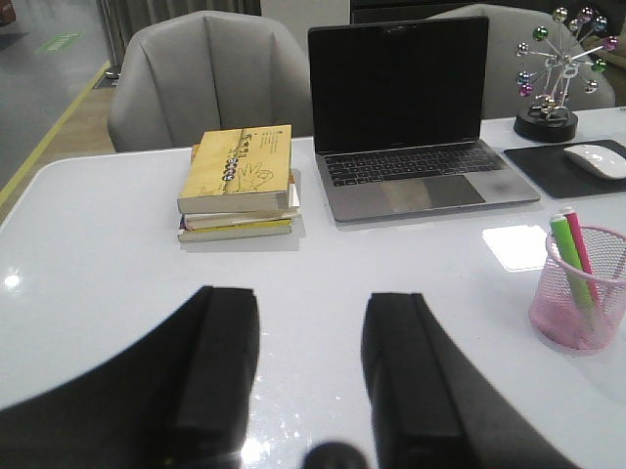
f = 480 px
Which is nearest the camera out of point x=113, y=101 and point x=494, y=200? Answer in a sentence.
=> It's point x=494, y=200.
In this picture, how far from the camera is point x=252, y=183? Tell me briefly.
=> Roughly 64.7 centimeters from the viewpoint.
Tell me the distance from the camera to point x=275, y=25. Tell me briefly.
=> Depth: 112.5 centimeters.
